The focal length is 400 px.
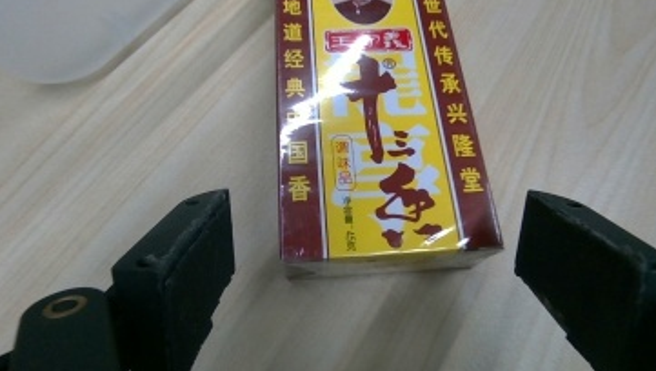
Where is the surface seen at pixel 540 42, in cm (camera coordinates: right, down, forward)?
(8.8, -5.9, 16.0)

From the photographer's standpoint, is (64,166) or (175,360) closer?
(175,360)

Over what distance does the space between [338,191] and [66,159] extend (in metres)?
0.095

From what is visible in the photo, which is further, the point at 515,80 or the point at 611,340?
the point at 515,80

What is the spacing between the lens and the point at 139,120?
14.0cm

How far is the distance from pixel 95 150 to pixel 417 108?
4.22 inches

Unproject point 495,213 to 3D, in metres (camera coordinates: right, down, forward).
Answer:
(0.045, 0.008, 0.104)

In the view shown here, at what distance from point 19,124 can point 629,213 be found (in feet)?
0.699

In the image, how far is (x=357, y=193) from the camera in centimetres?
10.5

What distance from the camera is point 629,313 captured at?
6.3 cm

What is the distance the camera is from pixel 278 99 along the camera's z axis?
11.6 centimetres

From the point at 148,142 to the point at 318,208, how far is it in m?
0.071

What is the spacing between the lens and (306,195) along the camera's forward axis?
0.345ft

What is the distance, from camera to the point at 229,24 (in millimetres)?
158

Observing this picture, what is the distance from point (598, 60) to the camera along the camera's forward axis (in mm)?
158

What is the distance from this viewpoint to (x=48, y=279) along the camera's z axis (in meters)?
0.119

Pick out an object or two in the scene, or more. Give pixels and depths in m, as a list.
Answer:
- red-and-yellow box (375, 126): 0.113 m

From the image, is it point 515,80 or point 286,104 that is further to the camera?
point 515,80
